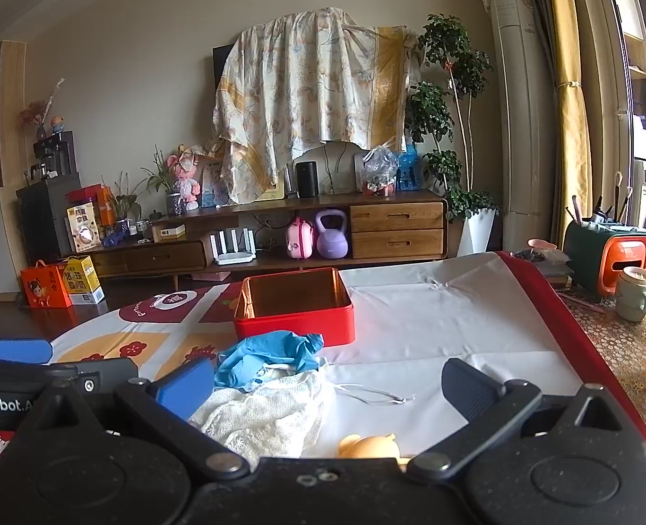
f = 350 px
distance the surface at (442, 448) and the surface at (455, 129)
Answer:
About 204.1 centimetres.
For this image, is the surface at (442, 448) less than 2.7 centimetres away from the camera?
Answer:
No.
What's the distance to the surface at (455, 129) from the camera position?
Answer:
About 179.4 centimetres.
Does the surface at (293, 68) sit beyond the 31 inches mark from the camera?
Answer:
Yes.
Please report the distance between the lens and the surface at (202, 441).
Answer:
About 6.1 centimetres.
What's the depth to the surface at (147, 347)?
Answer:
About 55.7 centimetres.
